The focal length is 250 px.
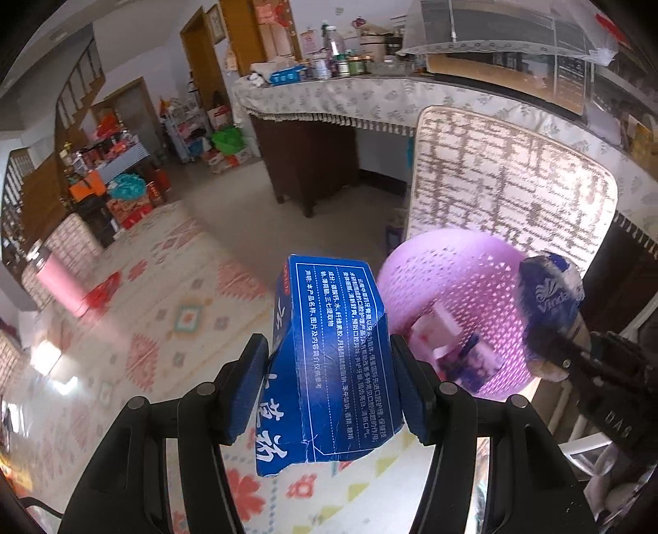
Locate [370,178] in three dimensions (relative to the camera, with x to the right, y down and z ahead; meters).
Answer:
(0.315, -0.694, 1.744)

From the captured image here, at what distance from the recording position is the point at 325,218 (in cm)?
161.0

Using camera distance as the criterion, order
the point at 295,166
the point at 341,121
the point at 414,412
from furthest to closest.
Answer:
the point at 295,166 > the point at 341,121 > the point at 414,412

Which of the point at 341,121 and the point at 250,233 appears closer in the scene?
the point at 341,121

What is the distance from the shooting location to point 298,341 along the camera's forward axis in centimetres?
10.3

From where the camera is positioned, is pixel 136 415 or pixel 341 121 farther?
pixel 341 121

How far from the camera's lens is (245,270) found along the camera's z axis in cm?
32.5

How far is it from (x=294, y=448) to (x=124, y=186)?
260.8 centimetres

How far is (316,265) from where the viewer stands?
0.412 feet

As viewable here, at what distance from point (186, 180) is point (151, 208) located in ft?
2.838

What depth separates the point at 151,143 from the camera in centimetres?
318.9

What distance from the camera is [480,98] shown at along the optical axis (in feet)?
1.515

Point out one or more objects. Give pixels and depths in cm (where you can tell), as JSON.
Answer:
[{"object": "blue carton", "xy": [332, 361], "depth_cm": 10.1}, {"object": "pink cylinder", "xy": [57, 284]}, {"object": "wrapper", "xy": [551, 299]}, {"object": "cloth-covered counter", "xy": [362, 98], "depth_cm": 74.3}, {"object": "lilac perforated bin", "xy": [457, 311], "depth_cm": 37.1}]

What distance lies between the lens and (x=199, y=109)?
279.0 centimetres

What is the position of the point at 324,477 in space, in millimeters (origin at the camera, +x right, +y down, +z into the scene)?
(-3, 164, 154)

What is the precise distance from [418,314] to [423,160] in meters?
0.295

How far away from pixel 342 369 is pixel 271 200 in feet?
6.379

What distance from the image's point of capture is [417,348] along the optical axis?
1.148 ft
